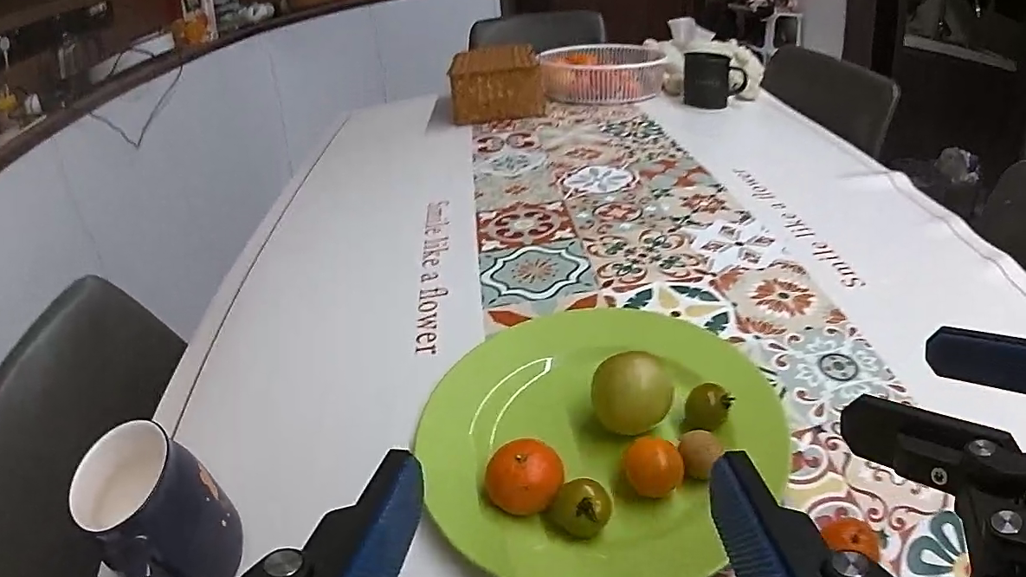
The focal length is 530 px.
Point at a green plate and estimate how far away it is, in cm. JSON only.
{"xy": [487, 393], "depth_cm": 34.0}
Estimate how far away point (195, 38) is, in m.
1.203
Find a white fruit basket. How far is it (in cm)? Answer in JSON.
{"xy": [603, 73], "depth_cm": 85.9}
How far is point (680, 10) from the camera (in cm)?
216.5
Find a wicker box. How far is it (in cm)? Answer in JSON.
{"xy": [497, 83], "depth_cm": 82.1}
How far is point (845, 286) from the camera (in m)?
0.435
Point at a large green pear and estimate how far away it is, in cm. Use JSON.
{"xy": [631, 393], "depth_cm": 29.4}
